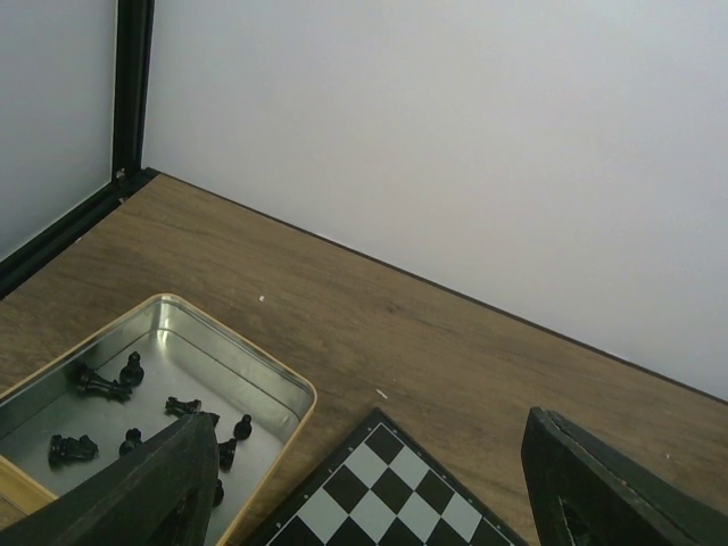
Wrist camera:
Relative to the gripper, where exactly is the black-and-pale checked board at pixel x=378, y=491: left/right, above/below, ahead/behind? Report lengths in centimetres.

0.8 centimeters right, 26.8 centimeters down, 20.6 centimeters forward

